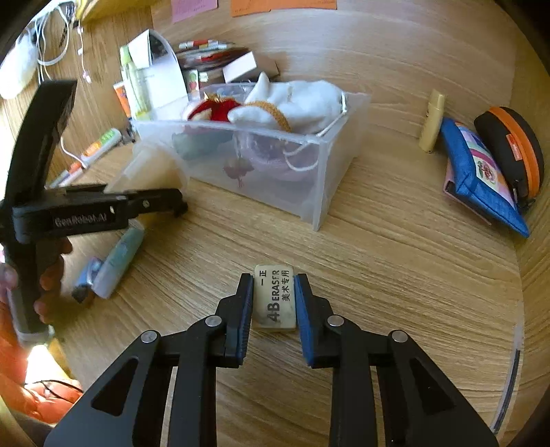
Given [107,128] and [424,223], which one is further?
[107,128]

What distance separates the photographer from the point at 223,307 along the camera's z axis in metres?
0.086

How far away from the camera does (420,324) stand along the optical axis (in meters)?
0.109

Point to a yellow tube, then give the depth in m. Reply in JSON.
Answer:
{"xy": [431, 123], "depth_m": 0.216}

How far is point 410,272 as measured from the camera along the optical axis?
0.136 m

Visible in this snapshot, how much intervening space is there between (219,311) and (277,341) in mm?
52

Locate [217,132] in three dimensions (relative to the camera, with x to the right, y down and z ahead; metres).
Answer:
(-0.042, -0.075, 0.151)

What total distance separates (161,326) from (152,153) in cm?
13.6

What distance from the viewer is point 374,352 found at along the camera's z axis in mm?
61

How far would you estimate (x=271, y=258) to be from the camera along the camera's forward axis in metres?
0.155

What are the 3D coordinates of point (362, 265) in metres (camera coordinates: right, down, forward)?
(0.066, 0.027, 0.145)

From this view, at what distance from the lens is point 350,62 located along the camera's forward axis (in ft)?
0.828

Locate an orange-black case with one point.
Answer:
[512,148]

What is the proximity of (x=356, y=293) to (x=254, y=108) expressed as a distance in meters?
0.144

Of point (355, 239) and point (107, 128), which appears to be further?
point (107, 128)

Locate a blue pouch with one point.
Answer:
[482, 178]

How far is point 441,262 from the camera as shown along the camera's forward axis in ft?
0.449

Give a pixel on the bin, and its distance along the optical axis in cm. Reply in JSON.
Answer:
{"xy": [310, 192], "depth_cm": 14.8}

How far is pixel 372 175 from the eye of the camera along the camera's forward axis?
0.215 meters

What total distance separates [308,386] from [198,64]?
17.19 inches

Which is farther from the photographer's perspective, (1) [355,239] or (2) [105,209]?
(1) [355,239]
